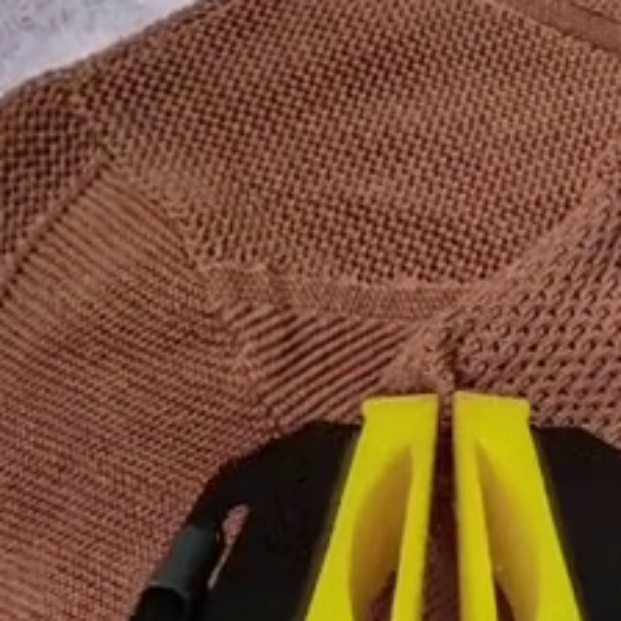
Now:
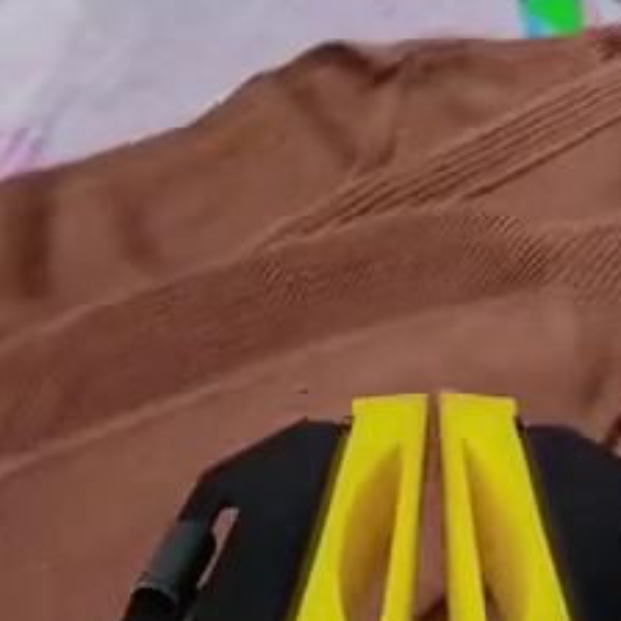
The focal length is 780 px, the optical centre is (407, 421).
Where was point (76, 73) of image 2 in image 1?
out of view
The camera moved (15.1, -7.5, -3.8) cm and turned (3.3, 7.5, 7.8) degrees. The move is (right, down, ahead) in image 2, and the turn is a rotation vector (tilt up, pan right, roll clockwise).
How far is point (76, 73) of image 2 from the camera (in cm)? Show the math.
Same point in image 1: out of view, so can't triangulate
Depth ≈ 30.2 cm
